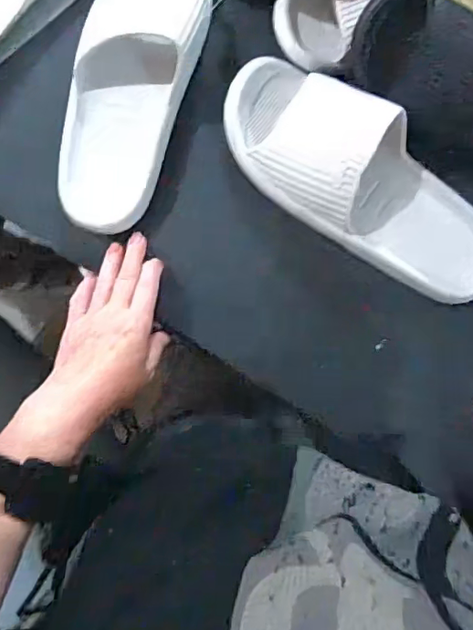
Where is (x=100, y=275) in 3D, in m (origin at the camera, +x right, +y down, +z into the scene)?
(-0.119, -0.037, 0.484)

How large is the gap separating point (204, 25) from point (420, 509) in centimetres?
44.1

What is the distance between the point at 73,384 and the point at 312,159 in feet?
0.879

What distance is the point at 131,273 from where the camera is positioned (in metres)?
0.481

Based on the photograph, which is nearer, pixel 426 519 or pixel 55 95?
pixel 426 519

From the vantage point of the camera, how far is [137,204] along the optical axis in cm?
48.7

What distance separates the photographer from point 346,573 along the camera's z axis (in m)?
0.249

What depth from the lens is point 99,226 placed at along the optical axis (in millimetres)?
484

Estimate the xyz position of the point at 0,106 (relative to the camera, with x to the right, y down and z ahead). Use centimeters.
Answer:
(-23.2, -20.6, 51.7)

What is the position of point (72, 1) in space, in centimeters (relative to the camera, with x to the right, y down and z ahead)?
(-16.3, -31.1, 50.5)

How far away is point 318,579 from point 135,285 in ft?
0.966

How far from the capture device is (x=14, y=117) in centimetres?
52.9

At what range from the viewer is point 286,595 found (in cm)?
22.9

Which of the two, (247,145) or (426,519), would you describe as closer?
(426,519)

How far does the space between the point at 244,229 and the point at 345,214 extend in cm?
10.9

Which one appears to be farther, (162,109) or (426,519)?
(162,109)

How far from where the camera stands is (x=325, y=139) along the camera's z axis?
45.8 cm

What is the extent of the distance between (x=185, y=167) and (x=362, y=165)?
0.558ft

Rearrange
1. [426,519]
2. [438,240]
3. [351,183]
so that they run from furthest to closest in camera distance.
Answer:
[438,240] > [351,183] > [426,519]

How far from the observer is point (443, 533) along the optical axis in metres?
0.333

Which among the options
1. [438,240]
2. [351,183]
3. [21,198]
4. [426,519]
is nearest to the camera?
[426,519]

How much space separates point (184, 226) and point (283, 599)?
0.352 meters

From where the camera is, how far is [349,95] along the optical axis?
0.454 meters
